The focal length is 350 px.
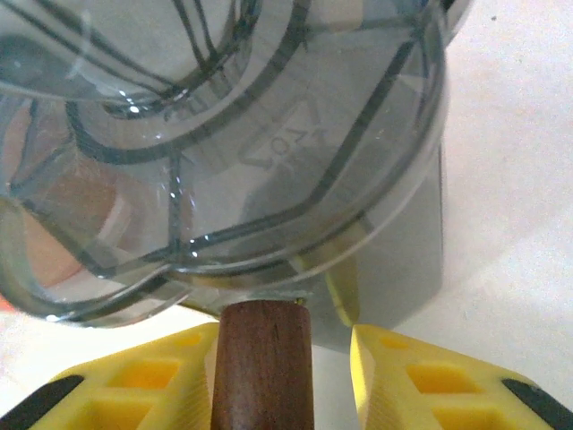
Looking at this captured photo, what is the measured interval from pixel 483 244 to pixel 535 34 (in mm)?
95

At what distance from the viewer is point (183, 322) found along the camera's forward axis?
15.4cm

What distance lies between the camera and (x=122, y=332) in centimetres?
16.5

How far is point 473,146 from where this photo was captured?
0.136 meters

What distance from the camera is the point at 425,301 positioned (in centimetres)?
12.1

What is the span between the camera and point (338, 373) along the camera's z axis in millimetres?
122

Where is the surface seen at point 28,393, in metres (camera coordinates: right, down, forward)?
(-0.127, 0.088, 0.172)

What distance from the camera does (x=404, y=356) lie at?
0.235 ft

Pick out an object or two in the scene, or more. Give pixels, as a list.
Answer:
- grey cup (403, 233)
- dripper (225, 134)

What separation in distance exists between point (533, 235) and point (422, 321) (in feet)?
0.154

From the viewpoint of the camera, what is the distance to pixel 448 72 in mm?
153

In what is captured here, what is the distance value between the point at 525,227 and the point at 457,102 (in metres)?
0.059

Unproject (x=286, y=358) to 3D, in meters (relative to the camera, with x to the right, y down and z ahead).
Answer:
(0.000, 0.031, 0.075)

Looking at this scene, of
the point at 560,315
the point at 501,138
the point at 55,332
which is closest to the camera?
the point at 560,315

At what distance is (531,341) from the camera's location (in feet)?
0.347

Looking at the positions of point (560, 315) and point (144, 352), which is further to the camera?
point (560, 315)

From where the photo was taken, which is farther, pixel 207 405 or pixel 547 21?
pixel 547 21

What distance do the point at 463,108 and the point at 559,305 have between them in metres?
0.081
